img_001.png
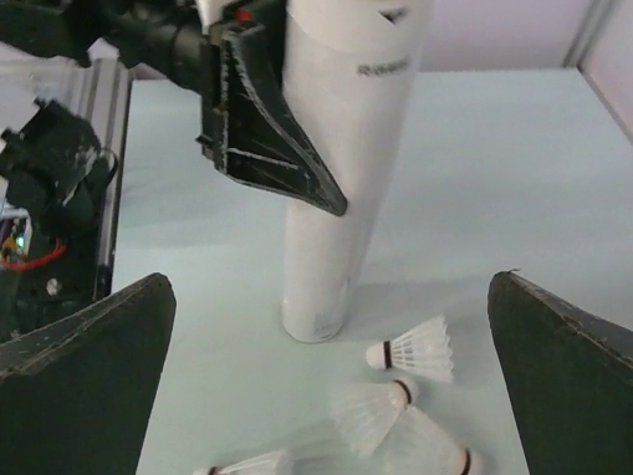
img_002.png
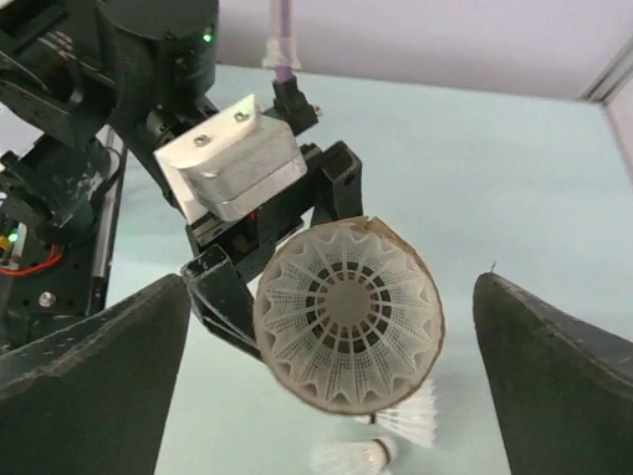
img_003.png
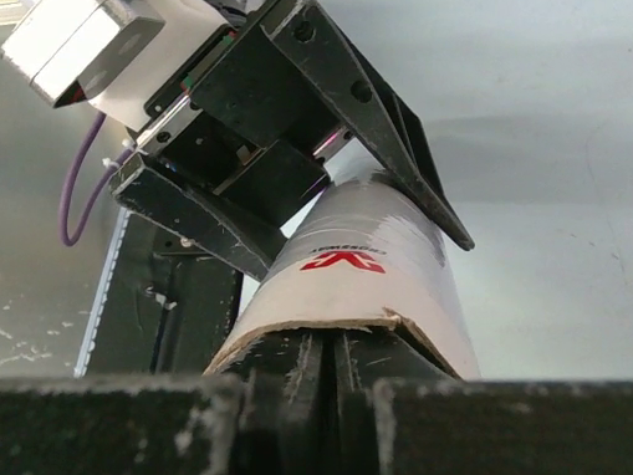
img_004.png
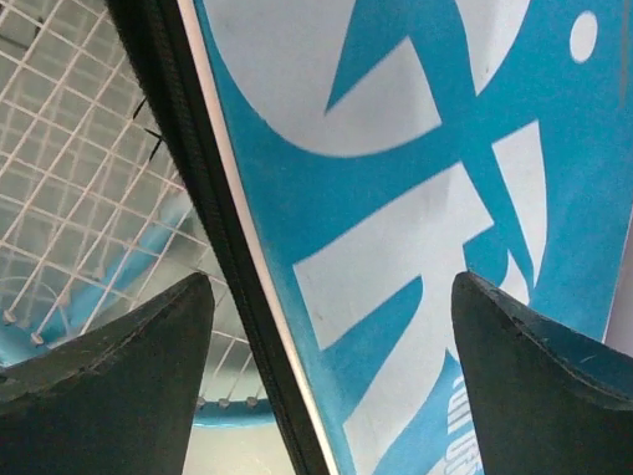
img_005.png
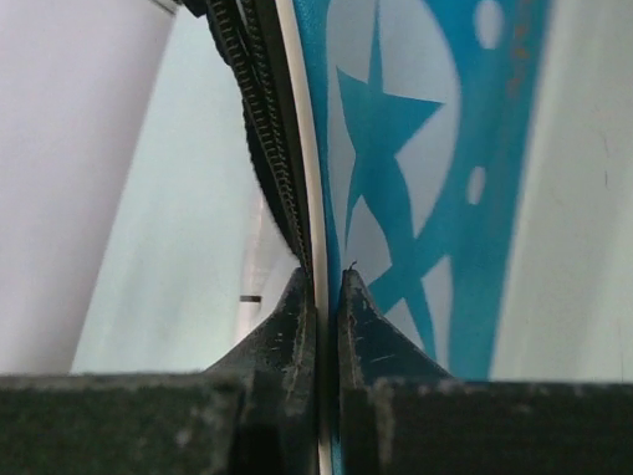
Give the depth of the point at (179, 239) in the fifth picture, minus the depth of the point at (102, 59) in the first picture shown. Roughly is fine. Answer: -10 centimetres
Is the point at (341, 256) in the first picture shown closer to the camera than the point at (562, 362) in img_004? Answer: no
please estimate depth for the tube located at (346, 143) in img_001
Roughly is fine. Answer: 30 centimetres
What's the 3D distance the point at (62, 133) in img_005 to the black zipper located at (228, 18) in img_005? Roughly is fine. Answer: 73 centimetres
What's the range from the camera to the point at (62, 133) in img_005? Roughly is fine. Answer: 75 centimetres
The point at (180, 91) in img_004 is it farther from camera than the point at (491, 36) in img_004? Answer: no
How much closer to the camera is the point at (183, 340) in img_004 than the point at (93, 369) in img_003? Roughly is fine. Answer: 33 centimetres
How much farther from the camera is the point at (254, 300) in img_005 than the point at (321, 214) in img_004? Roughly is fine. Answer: 38 centimetres
